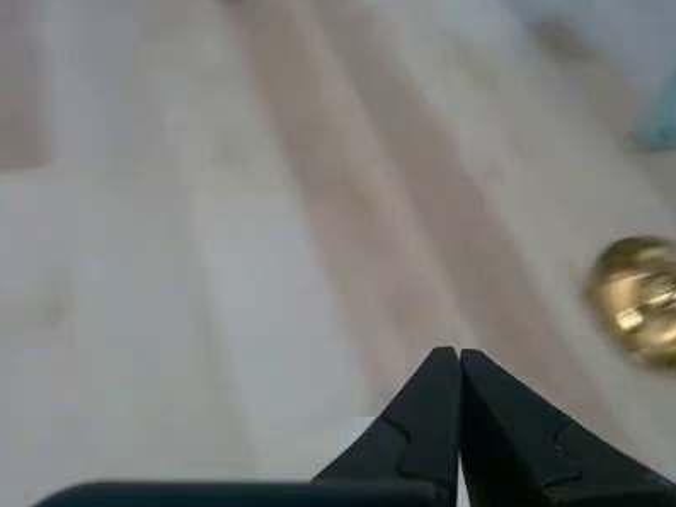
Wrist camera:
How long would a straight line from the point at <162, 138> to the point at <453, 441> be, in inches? 9 in
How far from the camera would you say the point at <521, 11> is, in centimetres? 35 cm
